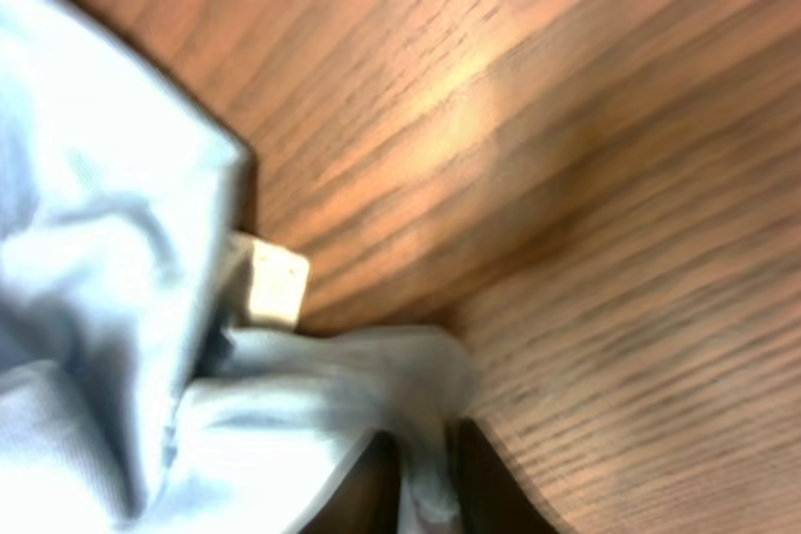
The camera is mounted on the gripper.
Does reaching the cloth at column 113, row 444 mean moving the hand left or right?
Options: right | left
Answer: left
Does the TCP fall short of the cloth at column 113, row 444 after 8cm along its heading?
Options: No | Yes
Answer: No
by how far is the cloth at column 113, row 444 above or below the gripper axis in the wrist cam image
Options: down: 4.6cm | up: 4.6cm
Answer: down: 4.6cm
